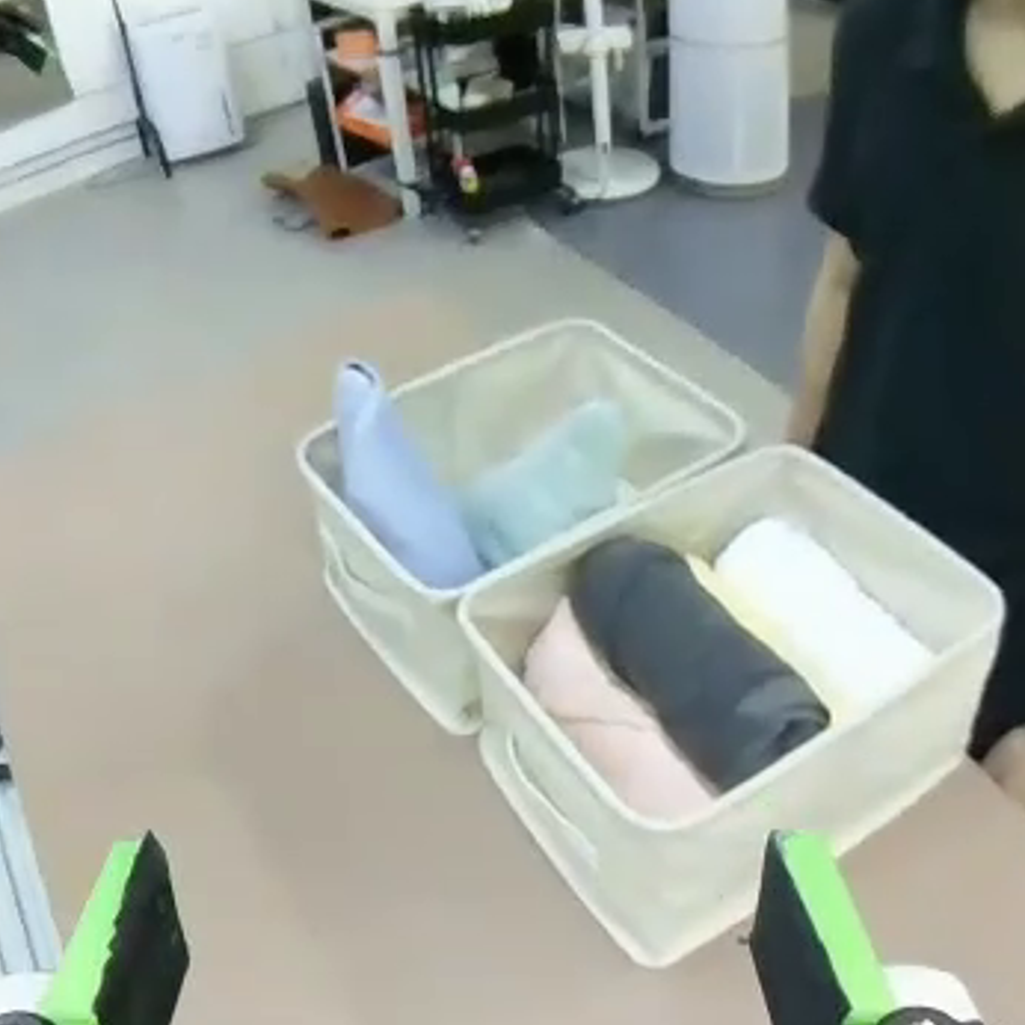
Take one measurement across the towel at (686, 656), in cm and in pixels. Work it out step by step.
Actual size ≈ 7.2 cm
Edges: (641, 695), (734, 617)
Apparent size = sqrt((734 - 641)^2 + (695 - 617)^2) = 121 px
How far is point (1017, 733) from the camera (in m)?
0.809
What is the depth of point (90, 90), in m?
3.885
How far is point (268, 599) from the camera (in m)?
0.888
